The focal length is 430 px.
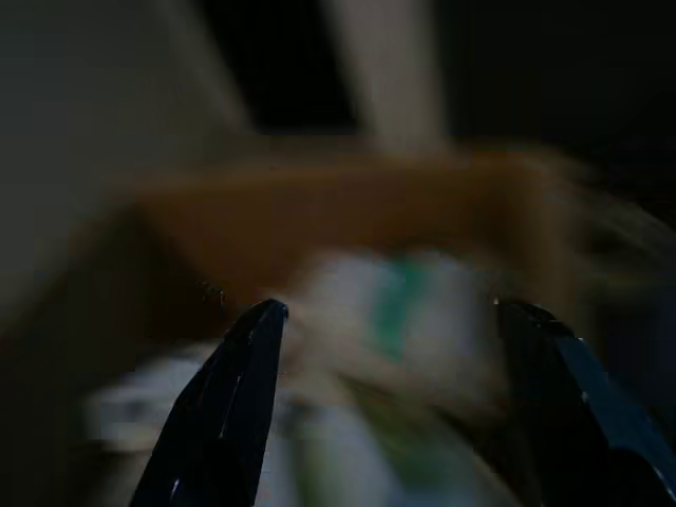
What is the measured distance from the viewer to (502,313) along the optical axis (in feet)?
0.374

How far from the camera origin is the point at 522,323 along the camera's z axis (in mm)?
99

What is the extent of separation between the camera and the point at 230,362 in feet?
0.268

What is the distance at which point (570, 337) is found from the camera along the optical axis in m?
0.085
